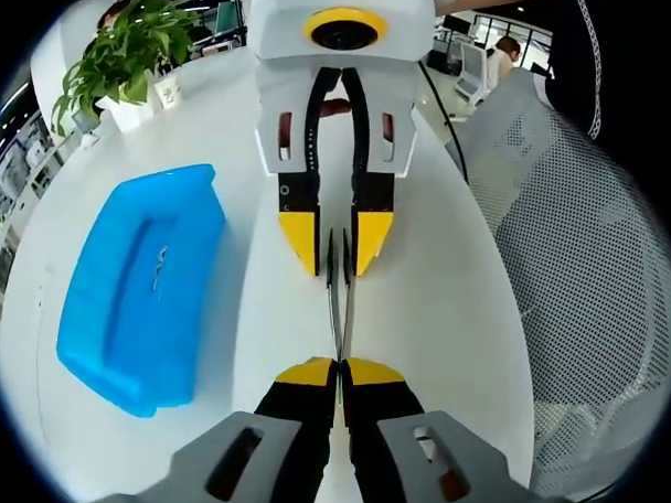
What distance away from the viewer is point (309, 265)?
14.5 cm

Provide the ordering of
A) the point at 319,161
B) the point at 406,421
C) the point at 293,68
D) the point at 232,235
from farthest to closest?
the point at 319,161 > the point at 232,235 > the point at 293,68 > the point at 406,421

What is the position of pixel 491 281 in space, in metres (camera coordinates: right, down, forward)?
(0.127, 0.024, 0.158)

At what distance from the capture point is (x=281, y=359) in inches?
5.04

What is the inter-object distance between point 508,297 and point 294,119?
0.199 meters

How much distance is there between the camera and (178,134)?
0.282m

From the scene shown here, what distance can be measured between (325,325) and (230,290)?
2.78 inches

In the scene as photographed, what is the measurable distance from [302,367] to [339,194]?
0.148 metres

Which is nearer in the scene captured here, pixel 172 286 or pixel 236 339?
pixel 172 286

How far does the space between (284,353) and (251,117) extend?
32.3cm

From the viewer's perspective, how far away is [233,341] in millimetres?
132

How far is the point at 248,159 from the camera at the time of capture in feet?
0.757

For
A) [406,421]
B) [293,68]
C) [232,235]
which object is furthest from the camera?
[232,235]

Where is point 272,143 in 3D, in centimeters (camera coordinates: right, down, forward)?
(-3.4, -5.7, 11.1)

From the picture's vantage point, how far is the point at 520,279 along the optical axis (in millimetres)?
172

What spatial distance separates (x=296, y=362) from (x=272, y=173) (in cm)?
10.9

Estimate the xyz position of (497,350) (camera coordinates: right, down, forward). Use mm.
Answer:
(117, 71, 128)

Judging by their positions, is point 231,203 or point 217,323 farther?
point 231,203

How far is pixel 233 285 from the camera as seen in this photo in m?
0.153

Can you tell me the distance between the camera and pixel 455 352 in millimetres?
130

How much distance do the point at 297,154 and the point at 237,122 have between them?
0.250m

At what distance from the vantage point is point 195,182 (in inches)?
5.92

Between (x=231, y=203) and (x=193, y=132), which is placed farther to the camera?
(x=193, y=132)
